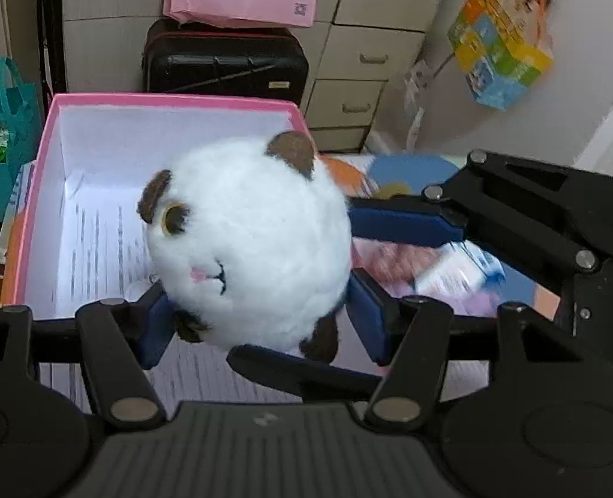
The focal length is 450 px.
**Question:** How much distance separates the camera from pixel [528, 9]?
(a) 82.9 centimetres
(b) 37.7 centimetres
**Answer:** a

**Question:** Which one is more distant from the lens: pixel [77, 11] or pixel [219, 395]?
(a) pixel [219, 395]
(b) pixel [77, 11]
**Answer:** b

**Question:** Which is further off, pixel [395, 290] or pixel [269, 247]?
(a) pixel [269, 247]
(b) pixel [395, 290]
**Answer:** b

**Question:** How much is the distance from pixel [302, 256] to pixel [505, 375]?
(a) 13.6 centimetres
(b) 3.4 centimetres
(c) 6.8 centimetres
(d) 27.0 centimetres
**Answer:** c

